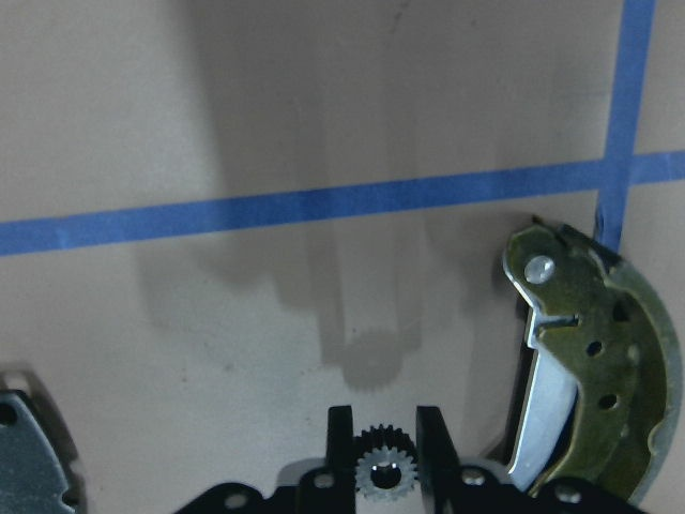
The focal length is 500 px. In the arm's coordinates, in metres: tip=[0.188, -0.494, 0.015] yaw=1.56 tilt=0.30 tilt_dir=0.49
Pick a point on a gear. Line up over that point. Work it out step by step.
Gear: at (386, 473)
Where the gripper would land: (383, 437)
Gap right in the image ≈ -0.002 m
Gap up in the image ≈ -0.002 m
Image right, in the arm's axes = (cos(yaw), sin(yaw)) = (cos(1.56), sin(1.56)) = (0.011, 1.000)
Image up, in the arm's axes = (-sin(yaw), cos(yaw)) = (-1.000, 0.011)
Move = gap right × image right + gap up × image up = -0.002 × (0.011, 1.000) + (-0.002) × (-1.000, 0.011) = (0.002, -0.002) m
New position = tip + move = (0.188, -0.494) + (0.002, -0.002) = (0.190, -0.496) m
Length of the move = √(0.002² + (-0.002)²) = 0.003 m
Lined up before the move (within 0.02 m)? 0.003 < 0.02, so yes
